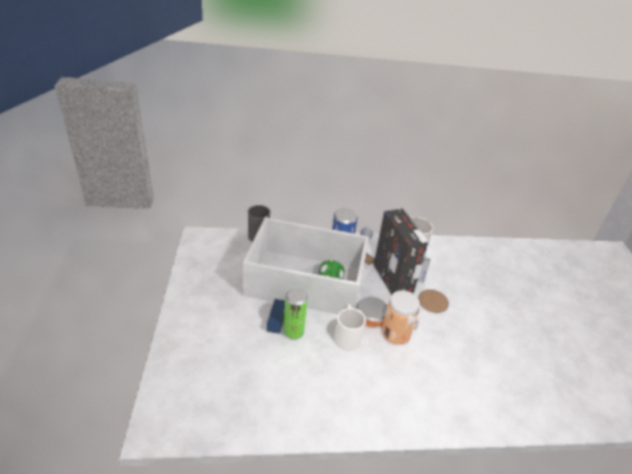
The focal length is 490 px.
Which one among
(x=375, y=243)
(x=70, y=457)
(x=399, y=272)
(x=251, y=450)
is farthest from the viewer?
(x=70, y=457)

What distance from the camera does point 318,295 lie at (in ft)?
4.162

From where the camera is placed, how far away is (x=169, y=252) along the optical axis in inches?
108.11

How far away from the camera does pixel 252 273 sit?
126.8cm

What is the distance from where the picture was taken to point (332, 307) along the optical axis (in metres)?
1.285

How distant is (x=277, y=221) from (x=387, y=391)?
0.555 metres

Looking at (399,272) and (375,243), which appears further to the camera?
(375,243)

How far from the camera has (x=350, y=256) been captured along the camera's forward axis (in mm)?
1419

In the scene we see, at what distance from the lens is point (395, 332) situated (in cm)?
120.0

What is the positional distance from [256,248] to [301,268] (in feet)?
0.535

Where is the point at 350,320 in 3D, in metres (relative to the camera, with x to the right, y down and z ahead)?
(0.087, 0.212, 1.234)

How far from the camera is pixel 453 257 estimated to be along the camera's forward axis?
151.4 cm

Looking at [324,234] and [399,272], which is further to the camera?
[324,234]

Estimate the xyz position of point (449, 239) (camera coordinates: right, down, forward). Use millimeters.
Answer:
(440, 8, 1587)

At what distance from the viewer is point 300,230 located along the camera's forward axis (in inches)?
55.03

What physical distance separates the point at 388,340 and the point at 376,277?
0.238m

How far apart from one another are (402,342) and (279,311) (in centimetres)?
32.0
